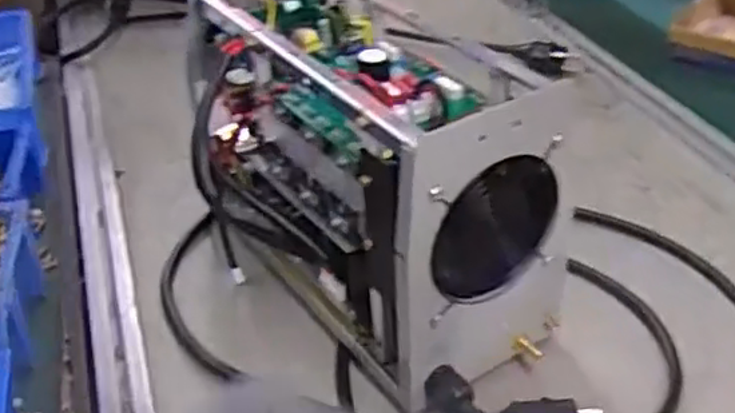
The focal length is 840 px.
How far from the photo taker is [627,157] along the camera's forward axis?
35.96 inches

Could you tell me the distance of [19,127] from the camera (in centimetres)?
84.3

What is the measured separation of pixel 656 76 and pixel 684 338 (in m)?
0.455

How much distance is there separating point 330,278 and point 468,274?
13.7cm

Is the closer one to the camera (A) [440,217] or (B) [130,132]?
(A) [440,217]

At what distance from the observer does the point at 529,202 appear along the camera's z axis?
1.916 ft

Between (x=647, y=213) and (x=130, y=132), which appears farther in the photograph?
(x=130, y=132)

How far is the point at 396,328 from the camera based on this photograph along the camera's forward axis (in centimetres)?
61.5

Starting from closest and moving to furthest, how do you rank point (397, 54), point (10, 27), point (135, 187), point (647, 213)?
point (397, 54) < point (647, 213) < point (135, 187) < point (10, 27)

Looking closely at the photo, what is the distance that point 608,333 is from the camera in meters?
0.693

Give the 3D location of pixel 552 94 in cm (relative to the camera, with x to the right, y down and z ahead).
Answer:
(12.1, -7.3, 54.4)

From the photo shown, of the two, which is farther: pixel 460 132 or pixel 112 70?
pixel 112 70

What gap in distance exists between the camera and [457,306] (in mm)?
587

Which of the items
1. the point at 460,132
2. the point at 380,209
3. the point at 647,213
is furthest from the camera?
the point at 647,213

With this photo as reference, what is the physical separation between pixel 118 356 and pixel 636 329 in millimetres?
434

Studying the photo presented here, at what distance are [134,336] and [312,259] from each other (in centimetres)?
18.0

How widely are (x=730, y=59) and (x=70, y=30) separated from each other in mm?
939

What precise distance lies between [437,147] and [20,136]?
0.492 meters

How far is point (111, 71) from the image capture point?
1.121 m

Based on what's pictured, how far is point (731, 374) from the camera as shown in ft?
2.171

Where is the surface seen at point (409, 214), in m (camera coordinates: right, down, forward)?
(0.027, 0.005, 0.531)

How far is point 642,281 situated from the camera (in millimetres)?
746

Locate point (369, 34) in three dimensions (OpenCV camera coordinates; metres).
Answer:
(0.002, -0.143, 0.692)
